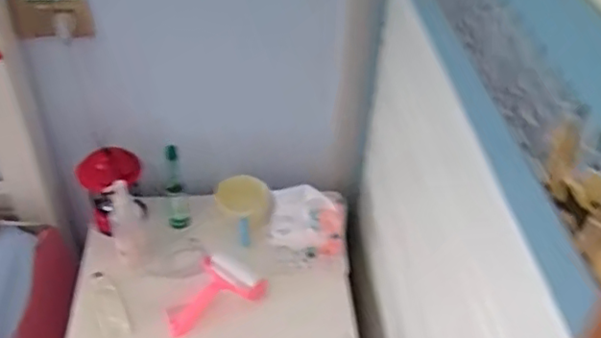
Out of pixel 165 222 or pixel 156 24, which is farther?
pixel 165 222

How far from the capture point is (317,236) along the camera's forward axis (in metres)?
1.117

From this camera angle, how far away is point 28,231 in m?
1.132

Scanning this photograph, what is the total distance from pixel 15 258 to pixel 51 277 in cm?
11.0

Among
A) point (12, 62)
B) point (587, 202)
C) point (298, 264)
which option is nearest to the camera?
point (587, 202)

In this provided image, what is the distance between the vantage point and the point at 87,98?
44.17 inches

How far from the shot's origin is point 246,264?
1.134 meters

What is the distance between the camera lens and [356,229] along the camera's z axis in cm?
115.3

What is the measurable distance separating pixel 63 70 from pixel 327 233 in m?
0.537

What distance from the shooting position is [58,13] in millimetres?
977

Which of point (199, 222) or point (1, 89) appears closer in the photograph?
point (1, 89)

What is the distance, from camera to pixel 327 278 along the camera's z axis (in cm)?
112.5

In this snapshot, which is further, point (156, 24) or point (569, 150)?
point (156, 24)

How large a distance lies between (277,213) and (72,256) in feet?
1.415

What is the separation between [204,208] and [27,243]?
0.322 metres

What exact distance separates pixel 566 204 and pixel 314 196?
685 mm

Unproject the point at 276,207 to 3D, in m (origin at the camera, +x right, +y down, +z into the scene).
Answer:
(-0.044, 0.070, 1.114)

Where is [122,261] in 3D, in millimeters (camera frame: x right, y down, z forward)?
(-308, 160, 1075)

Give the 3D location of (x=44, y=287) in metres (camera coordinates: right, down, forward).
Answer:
(-0.495, 0.229, 1.200)

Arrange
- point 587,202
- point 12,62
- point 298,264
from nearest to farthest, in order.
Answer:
point 587,202
point 12,62
point 298,264

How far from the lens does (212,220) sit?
3.835ft

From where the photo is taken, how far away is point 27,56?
3.330ft

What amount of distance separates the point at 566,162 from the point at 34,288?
1.062 metres
